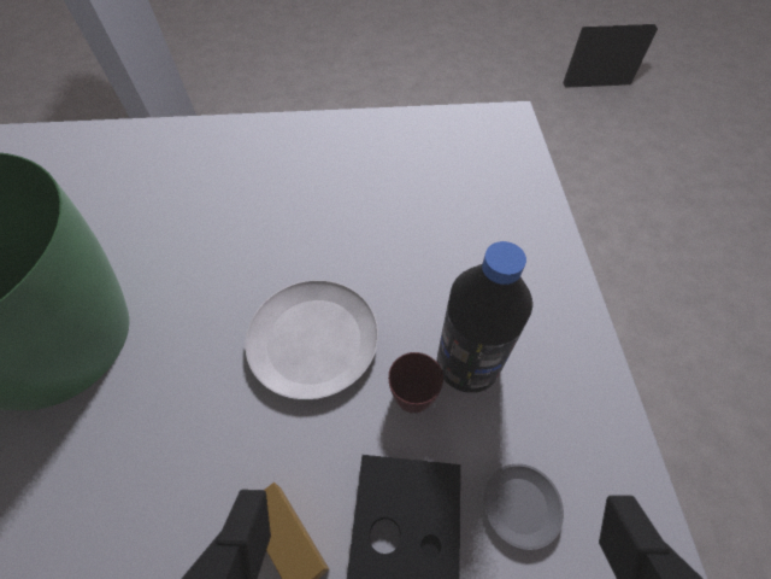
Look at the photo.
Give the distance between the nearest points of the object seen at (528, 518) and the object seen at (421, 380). 84 millimetres.
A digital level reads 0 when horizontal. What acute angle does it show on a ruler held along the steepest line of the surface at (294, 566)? 0 degrees.
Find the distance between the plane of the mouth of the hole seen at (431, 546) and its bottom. 7 millimetres.
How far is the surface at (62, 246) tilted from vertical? 1 degree.
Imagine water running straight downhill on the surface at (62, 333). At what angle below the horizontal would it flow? 84 degrees.
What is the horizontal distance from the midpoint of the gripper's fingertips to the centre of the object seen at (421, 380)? 147 millimetres.
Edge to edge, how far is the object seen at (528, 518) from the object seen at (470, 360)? 76 millimetres.
